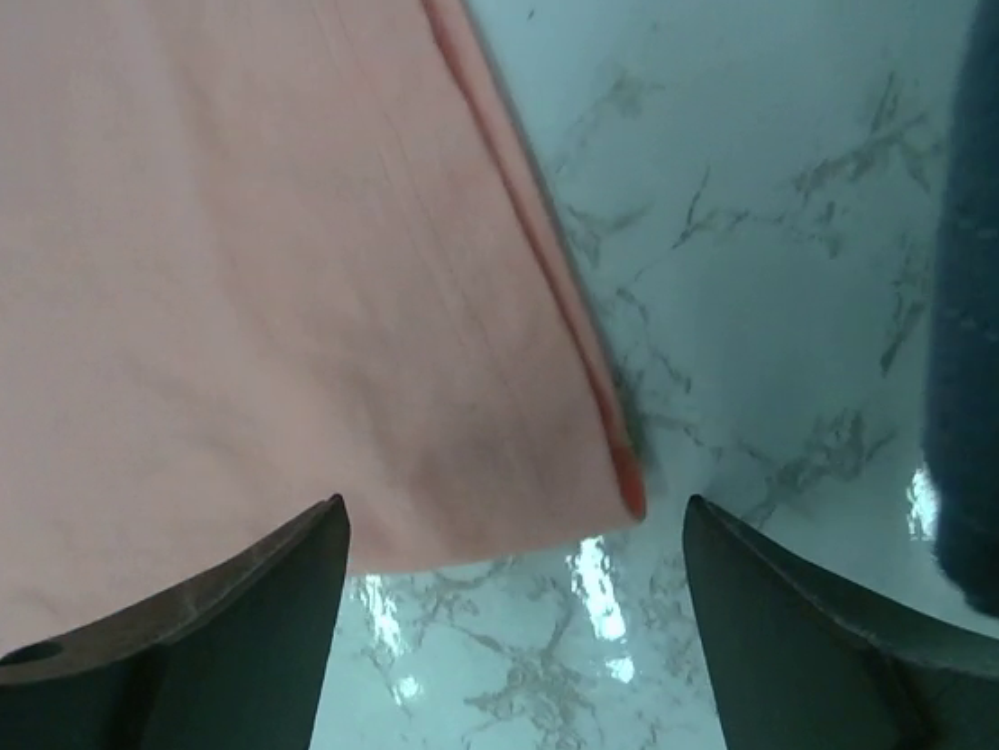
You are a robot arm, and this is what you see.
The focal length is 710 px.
What's the distance from my viewpoint to the salmon cloth located at (260, 274)? Answer in cm.
Answer:
18.2
How far does the salmon cloth located at (260, 274) sit to either side of the jaws? Answer in cm. Count right as positive.
Answer:
-6.6
